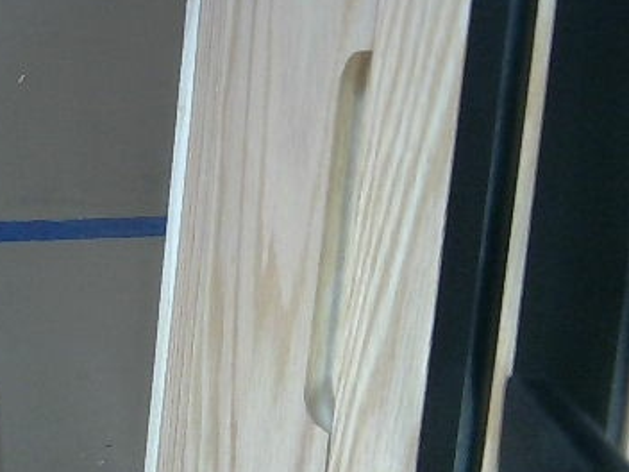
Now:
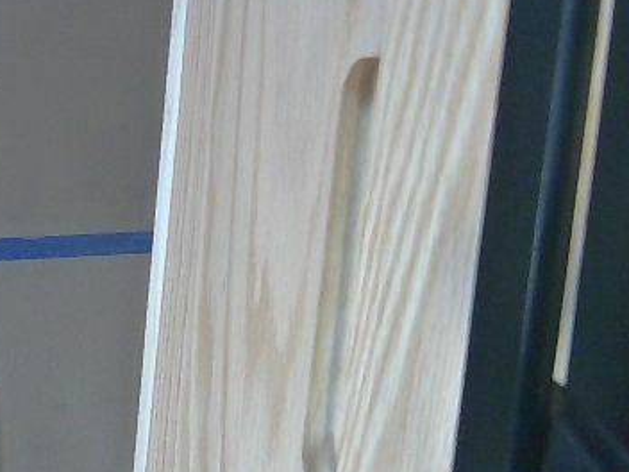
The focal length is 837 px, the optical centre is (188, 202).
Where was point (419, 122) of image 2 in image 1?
[405, 102]
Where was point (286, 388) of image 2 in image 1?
[291, 340]
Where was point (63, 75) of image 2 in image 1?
[87, 74]
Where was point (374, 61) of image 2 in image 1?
[367, 54]
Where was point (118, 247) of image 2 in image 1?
[135, 230]
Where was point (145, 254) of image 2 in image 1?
[159, 236]
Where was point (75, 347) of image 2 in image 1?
[96, 321]
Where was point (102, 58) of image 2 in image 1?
[122, 59]
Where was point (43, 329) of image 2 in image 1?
[68, 304]
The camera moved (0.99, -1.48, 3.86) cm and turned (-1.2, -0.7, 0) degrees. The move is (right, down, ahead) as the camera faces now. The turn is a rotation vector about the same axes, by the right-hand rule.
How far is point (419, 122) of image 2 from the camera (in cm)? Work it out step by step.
Same point in image 1: (405, 102)
Lens distortion: small
Corrected for the turn = (405, 102) rotated by (1.2, 0.7, 0) degrees = (417, 84)
Disparity in y = 84 − 122 = -38 px
Pixels from centre = 84 − 202 = -118 px
Depth = (focal length × move down − pixels from centre × move ahead) / disparity = (837 × (-1.48) − (-118) × 3.86) / (-38) = (-1238.76 − (-455.48)) / (-38) = -783.28 / (-38) = 20.6 cm
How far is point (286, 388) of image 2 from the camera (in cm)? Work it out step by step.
Same point in image 1: (291, 340)
Lens distortion: small
Corrected for the turn = (291, 340) rotated by (1.2, 0.7, 0) degrees = (301, 322)
Disparity in y = 322 − 388 = -66 px
Pixels from centre = 322 − 202 = 120 px
Depth = (focal length × move down − pixels from centre × move ahead) / disparity = (837 × (-1.48) − 120 × 3.86) / (-66) = (-1238.76 − 463.2) / (-66) = -1701.96 / (-66) = 25.8 cm
